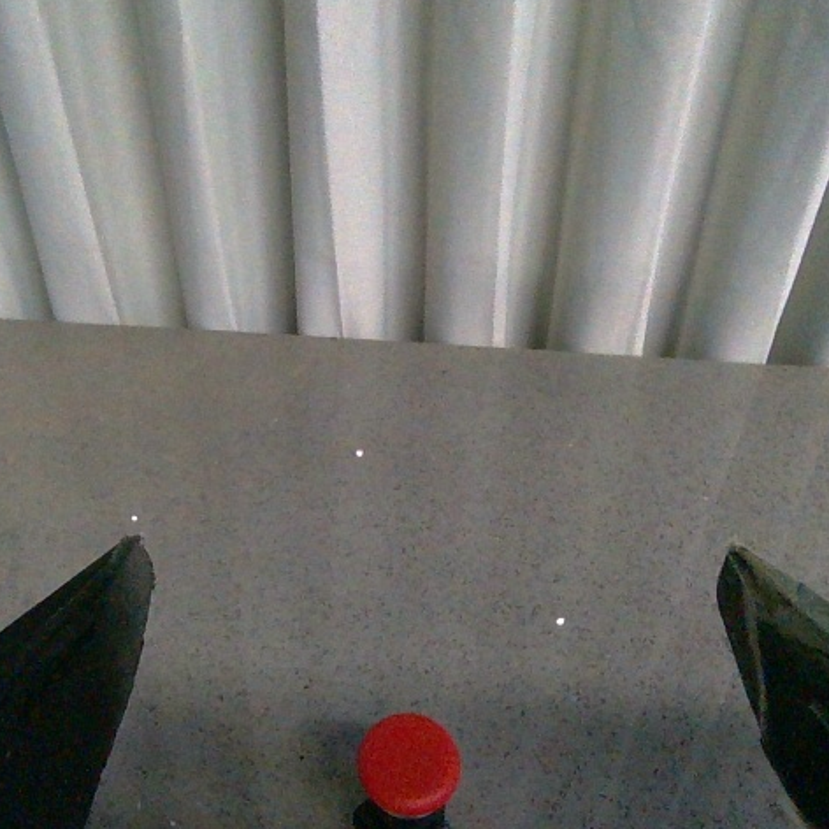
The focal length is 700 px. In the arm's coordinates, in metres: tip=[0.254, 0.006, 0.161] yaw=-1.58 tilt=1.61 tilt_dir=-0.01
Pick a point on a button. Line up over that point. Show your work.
Button: pixel (410, 764)
Spot straight below the gripper: below the image
Gap right in the image: about 0.010 m
Gap up in the image: about 0.083 m
Image right, in the arm's axes = (cos(yaw), sin(yaw)) = (cos(-1.58), sin(-1.58)) = (-0.009, -1.000)
Image up, in the arm's axes = (-sin(yaw), cos(yaw)) = (1.000, -0.009)
Move = gap right * image right + gap up * image up = 0.010 * (-0.009, -1.000) + 0.083 * (1.000, -0.009) = (0.083, -0.011) m
New position = tip + move = (0.254, 0.006) + (0.083, -0.011) = (0.337, -0.005) m
Distance to move = sqrt(0.083^2 + (-0.011)^2) = 0.084 m
Lined up already (within 0.02 m)? 0.084 >= 0.02, so no
